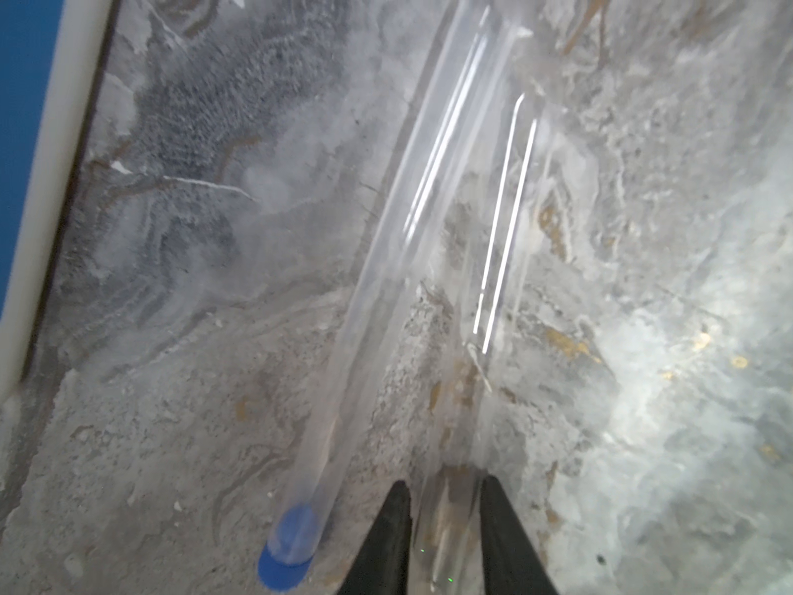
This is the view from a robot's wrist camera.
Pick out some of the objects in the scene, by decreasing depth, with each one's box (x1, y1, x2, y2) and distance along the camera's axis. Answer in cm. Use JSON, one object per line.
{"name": "clear plastic tube", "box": [408, 76, 554, 594], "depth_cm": 8.1}
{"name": "clear plastic tube", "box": [259, 0, 515, 589], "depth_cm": 7.8}

